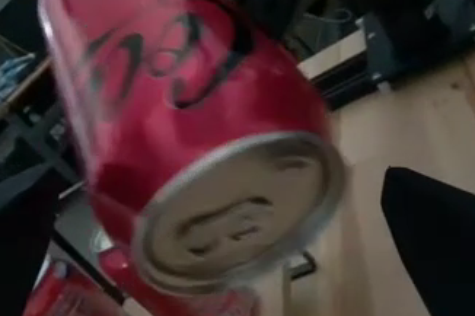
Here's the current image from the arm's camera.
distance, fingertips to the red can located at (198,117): 2.0cm
